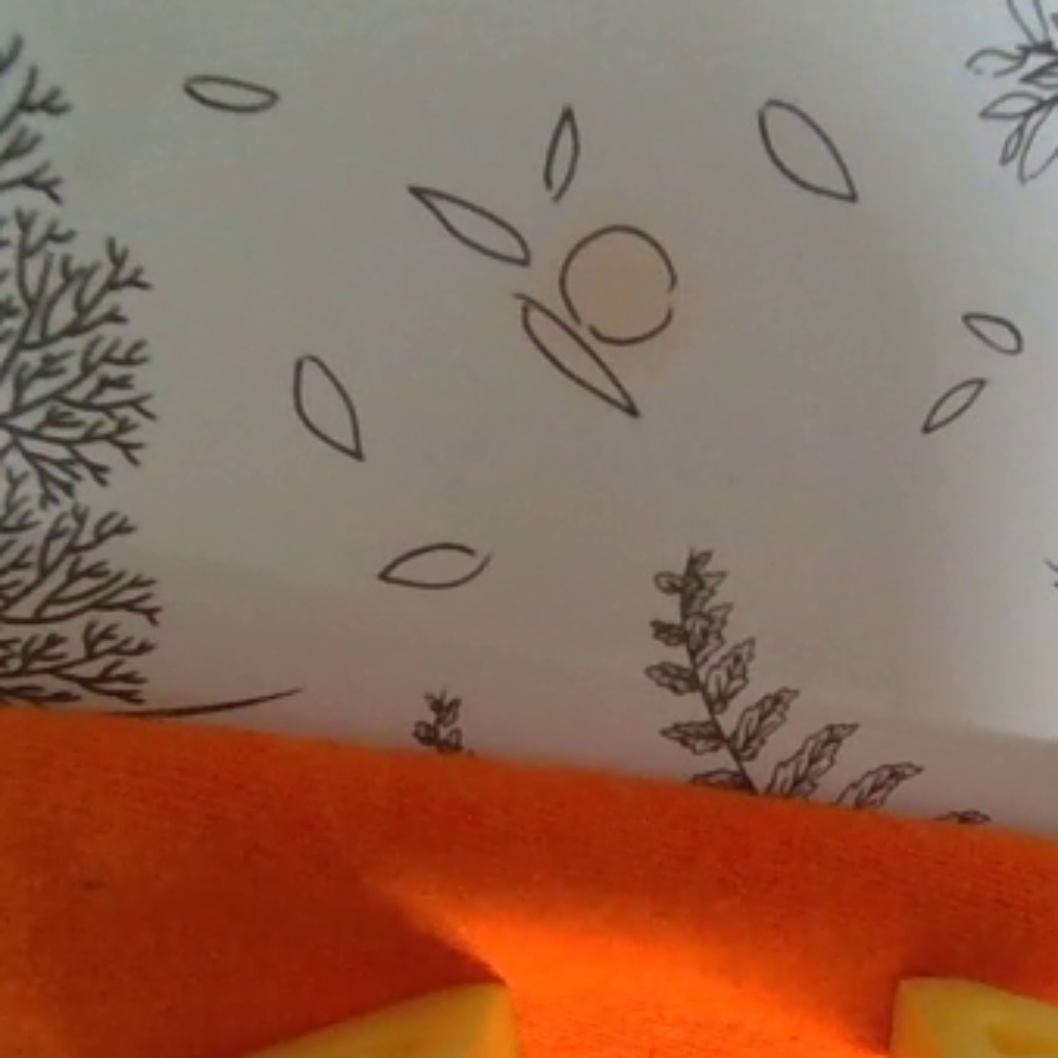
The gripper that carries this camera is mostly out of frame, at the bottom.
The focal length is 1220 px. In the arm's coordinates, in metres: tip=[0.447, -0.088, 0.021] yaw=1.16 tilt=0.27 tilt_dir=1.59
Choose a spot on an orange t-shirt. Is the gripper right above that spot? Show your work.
Orange t-shirt: at (48, 900)
Going straight down, the gripper lands at: (705, 1033)
Gap right in the image ≈ -0.044 m
Gap up in the image ≈ 0.020 m
Image right, in the arm's axes = (cos(yaw), sin(yaw)) = (cos(1.16), sin(1.16)) = (0.399, 0.917)
Image up, in the arm's axes = (-sin(yaw), cos(yaw)) = (-0.917, 0.399)
Move = gap right × image right + gap up × image up = -0.044 × (0.399, 0.917) + 0.020 × (-0.917, 0.399) = (-0.036, -0.032) m
New position = tip + move = (0.447, -0.088) + (-0.036, -0.032) = (0.411, -0.120) m
Length of the move = √((-0.036)² + (-0.032)²) = 0.048 m
Lined up (within 0.02 m)? 0.048 ≥ 0.02, so no
